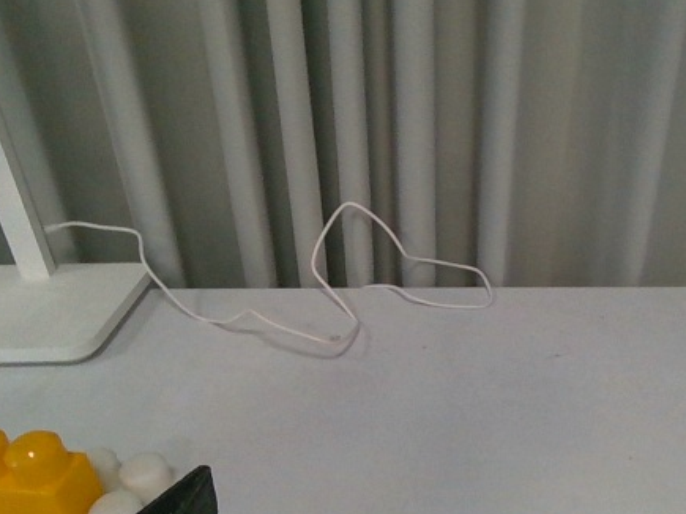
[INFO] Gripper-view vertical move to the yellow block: down
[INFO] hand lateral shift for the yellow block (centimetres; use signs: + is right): -19.0
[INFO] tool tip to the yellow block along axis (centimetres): 14.4
